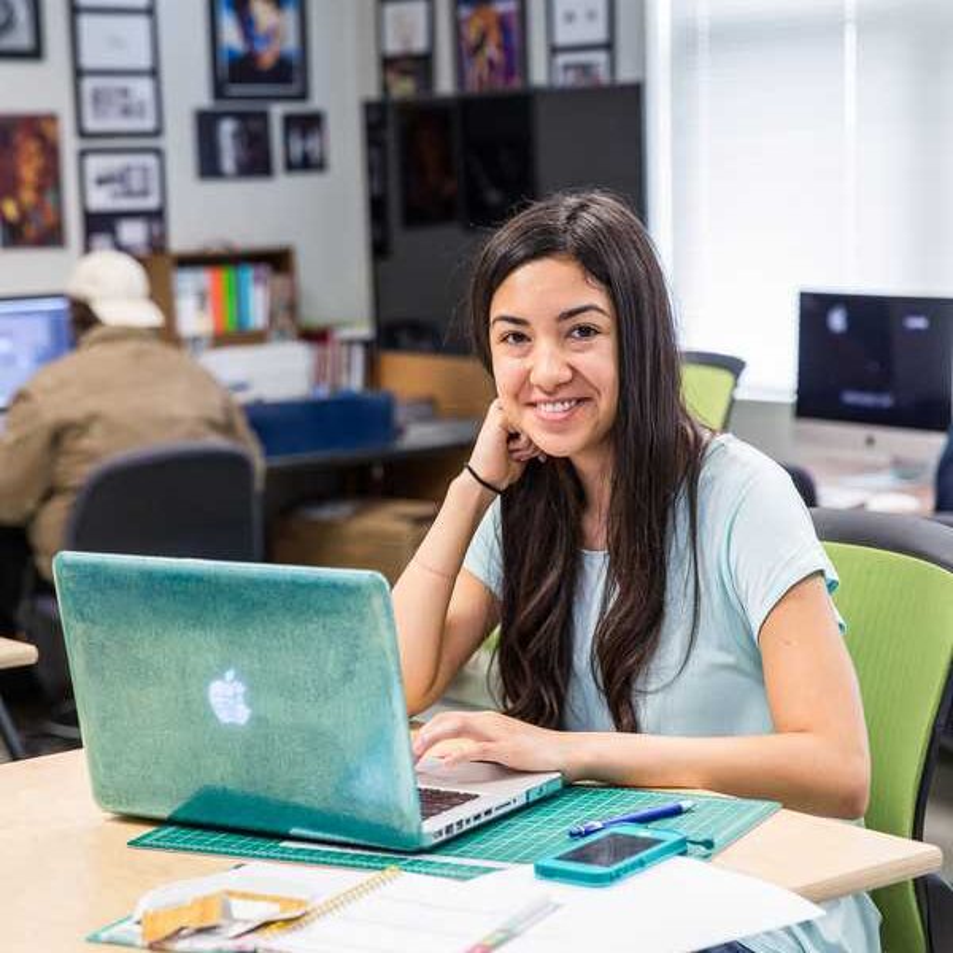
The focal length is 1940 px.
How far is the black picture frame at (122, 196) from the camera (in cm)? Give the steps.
Edges: (135, 149), (135, 256)
Physical size parallel to the image plane ≈ 33.5 cm
Apparent size = 256 - 149 = 107 px
Depth = focal length · physical size / apparent size = 1940 · 33.5 / 107 = 607.4 cm
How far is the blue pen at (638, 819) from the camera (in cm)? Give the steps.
Edges: (568, 834), (693, 805)
Physical size parallel to the image plane ≈ 10.9 cm
Apparent size = √((693 - 568)² + (834 - 805)²) = 128 px
Depth = focal length · physical size / apparent size = 1940 · 10.9 / 128 = 165.2 cm
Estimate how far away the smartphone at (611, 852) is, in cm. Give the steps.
Edges: (534, 872), (686, 839)
Physical size parallel to the image plane ≈ 12.1 cm
Apparent size = √((686 - 534)² + (872 - 839)²) = 156 px
Depth = focal length · physical size / apparent size = 1940 · 12.1 / 156 = 150.5 cm
